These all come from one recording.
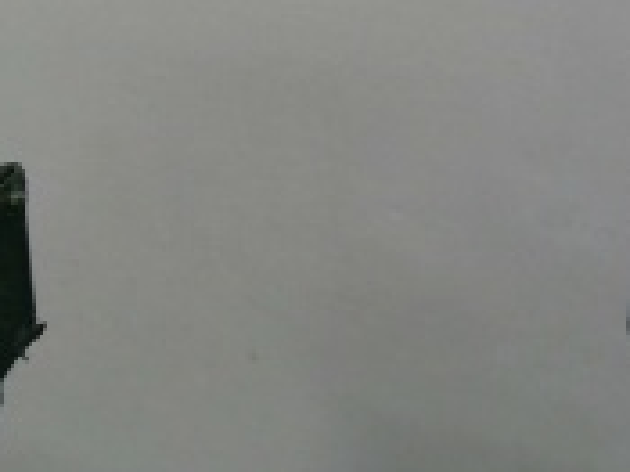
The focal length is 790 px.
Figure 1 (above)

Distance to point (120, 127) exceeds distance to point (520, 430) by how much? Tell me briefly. 32mm.
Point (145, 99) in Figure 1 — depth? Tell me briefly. 189mm, roughly.
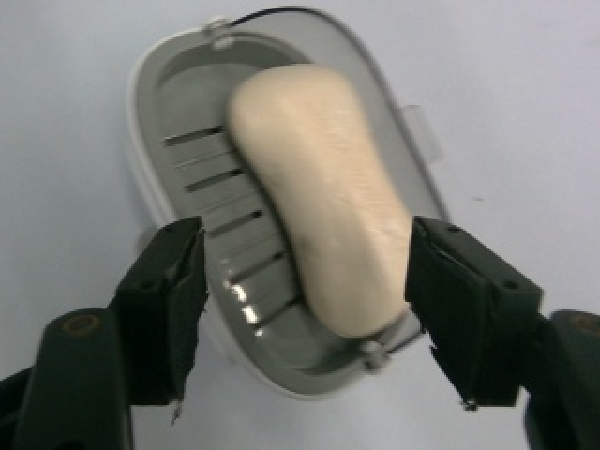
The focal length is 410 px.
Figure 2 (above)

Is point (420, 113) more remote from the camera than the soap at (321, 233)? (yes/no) yes
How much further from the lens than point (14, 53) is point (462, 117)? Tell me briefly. By about 42mm.
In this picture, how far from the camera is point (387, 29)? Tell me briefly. Point (387, 29) sits about 200mm away.
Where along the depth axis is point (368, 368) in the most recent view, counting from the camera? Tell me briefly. Somewhere near 140mm.
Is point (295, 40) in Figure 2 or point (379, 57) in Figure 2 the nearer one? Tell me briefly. That would be point (295, 40) in Figure 2.
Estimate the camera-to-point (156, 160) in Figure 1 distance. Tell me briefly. Roughly 181mm.
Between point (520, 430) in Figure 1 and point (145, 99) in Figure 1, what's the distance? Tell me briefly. I'd say 112mm.
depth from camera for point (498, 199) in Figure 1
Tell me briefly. The camera is 177mm from point (498, 199) in Figure 1.
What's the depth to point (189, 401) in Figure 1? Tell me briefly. I'd estimate 154mm.
